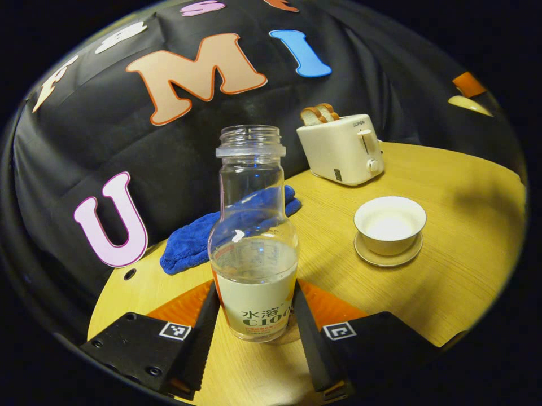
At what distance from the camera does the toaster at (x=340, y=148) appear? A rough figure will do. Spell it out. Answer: Thirty-three centimetres.
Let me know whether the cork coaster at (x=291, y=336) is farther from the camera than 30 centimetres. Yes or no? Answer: No.
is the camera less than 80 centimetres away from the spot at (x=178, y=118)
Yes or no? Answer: Yes.
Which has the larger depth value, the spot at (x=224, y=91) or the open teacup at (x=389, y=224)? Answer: The spot at (x=224, y=91).
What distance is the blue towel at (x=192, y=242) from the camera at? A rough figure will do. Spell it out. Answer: Thirty-five centimetres.
